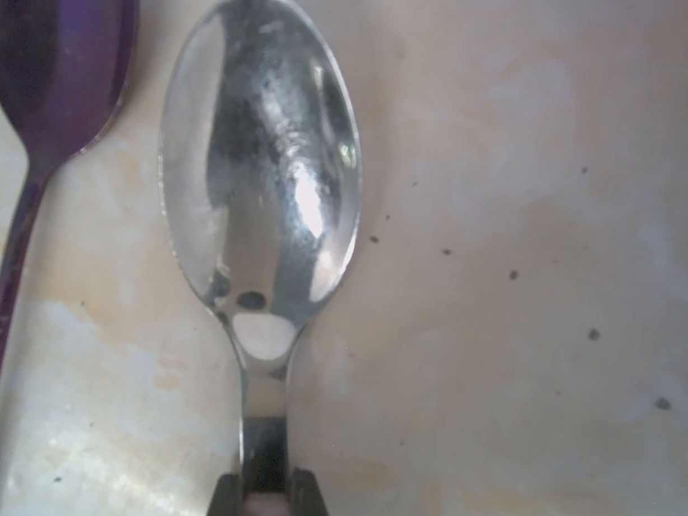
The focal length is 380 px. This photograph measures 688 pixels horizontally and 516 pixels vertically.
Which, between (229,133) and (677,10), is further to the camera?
(677,10)

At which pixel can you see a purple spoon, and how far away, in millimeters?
(49, 39), 68 millimeters

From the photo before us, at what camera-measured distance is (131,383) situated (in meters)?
0.086

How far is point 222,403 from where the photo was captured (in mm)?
90

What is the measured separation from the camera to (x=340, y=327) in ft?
0.303

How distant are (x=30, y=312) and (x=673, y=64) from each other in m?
0.156

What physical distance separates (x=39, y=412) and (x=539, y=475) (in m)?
0.125

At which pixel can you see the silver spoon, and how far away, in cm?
(258, 155), 7.4 cm

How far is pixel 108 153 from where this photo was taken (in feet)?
0.263

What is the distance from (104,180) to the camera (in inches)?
3.18

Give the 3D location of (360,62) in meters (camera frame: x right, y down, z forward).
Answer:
(0.003, -0.041, 0.086)

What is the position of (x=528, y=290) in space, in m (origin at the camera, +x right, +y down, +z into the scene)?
(0.041, 0.007, 0.097)

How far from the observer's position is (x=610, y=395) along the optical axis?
4.07 inches

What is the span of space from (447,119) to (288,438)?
7.7cm

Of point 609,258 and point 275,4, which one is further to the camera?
point 609,258

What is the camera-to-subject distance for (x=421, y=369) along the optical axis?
9.6 centimetres

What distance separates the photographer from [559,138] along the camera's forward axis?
94mm

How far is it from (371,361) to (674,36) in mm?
92

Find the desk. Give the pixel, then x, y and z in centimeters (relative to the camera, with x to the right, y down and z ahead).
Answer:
(496,259), at (3.4, 0.0, 9.5)
